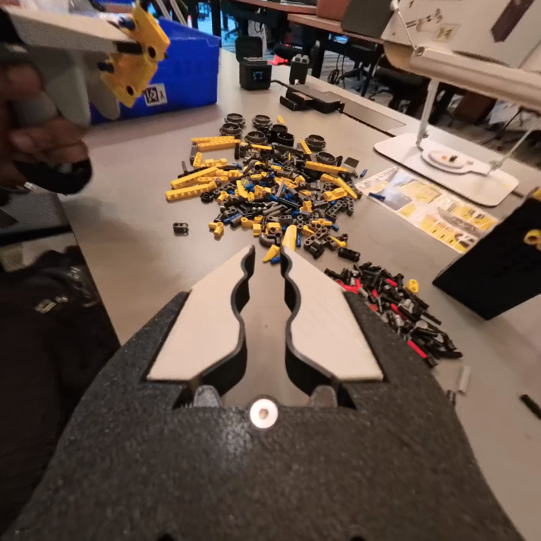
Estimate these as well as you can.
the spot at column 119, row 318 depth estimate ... 18 centimeters.
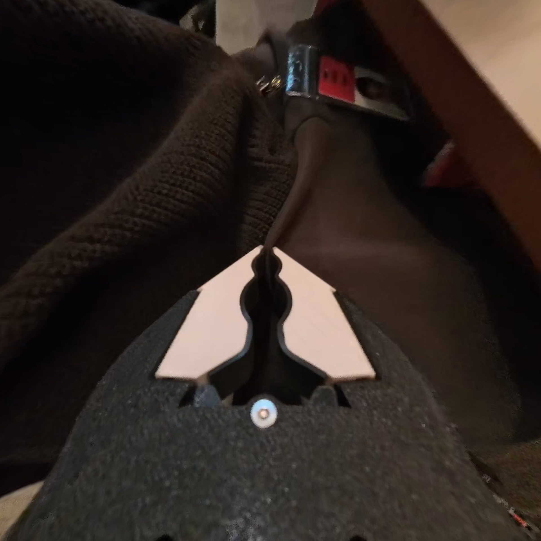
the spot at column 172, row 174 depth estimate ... 12 centimeters.
